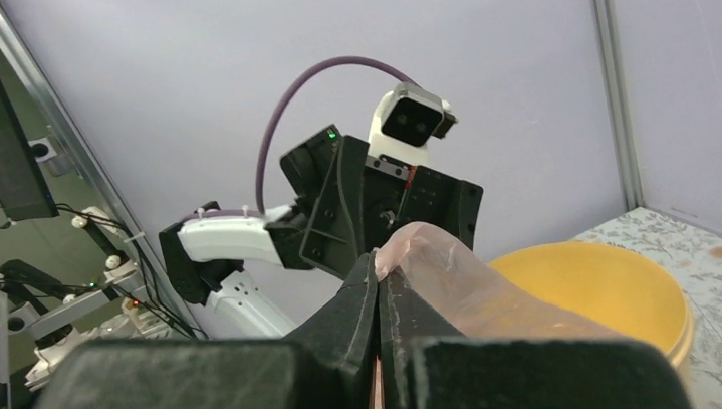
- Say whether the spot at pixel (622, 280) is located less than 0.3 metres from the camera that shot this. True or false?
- false
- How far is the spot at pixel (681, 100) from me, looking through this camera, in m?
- Somewhere near 0.768 metres.
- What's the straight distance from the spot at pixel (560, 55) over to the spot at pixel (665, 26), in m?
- About 0.186 metres, straight-line.
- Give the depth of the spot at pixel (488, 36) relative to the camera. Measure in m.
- 0.841 metres from the camera.
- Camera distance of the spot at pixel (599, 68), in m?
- That's 0.897 metres.
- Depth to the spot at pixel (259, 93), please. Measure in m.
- Depth: 0.804 metres.
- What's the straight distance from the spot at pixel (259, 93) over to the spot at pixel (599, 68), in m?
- I'd say 0.705 metres.
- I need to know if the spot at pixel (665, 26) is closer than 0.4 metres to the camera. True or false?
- false
